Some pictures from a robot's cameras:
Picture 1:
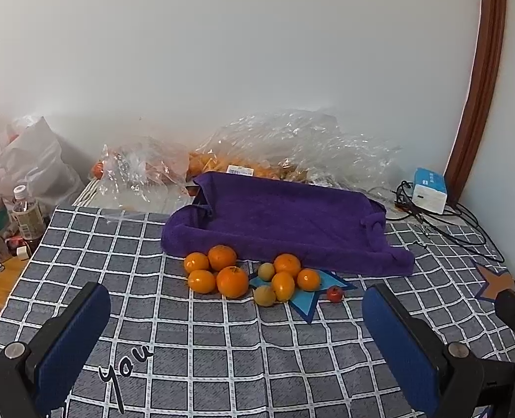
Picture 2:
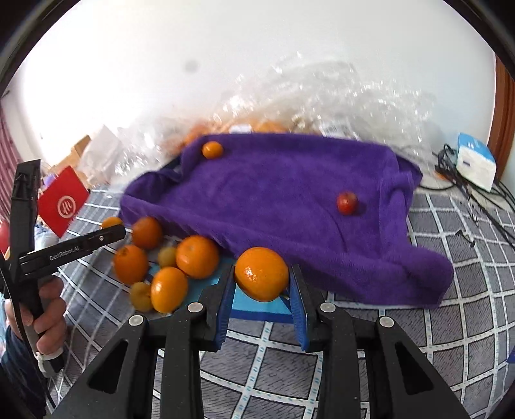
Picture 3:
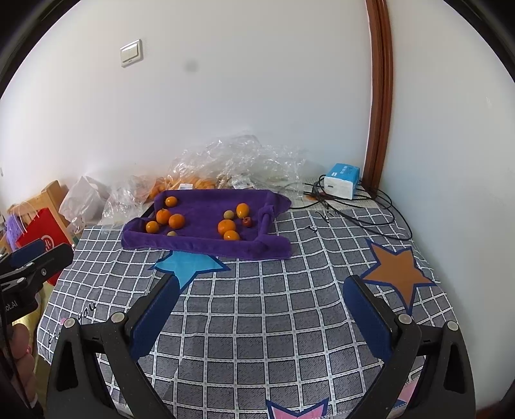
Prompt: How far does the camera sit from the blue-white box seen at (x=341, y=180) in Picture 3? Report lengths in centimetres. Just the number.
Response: 52.0

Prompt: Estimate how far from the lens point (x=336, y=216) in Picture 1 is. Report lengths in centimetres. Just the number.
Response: 58.2

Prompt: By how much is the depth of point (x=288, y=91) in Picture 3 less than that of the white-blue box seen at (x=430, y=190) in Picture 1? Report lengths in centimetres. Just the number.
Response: 13.6

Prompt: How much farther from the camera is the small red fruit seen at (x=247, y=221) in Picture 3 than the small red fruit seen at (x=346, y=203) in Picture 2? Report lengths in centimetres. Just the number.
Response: 26.1

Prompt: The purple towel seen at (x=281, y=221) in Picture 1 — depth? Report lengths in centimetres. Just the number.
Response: 54.6

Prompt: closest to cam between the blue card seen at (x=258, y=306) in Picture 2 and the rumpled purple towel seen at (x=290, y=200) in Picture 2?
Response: blue card

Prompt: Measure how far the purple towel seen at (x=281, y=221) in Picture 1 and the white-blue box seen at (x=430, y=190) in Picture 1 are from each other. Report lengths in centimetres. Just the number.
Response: 38.9

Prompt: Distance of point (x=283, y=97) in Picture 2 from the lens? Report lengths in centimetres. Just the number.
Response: 33.9

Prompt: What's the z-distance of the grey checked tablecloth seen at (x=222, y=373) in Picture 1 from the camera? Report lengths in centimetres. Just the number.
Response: 28.6

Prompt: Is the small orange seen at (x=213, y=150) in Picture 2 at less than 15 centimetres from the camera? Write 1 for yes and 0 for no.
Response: 0

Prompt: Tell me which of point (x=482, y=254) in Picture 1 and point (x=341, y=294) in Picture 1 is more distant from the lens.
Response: point (x=482, y=254) in Picture 1

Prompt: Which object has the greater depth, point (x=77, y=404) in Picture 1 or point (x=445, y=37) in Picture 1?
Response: point (x=445, y=37) in Picture 1

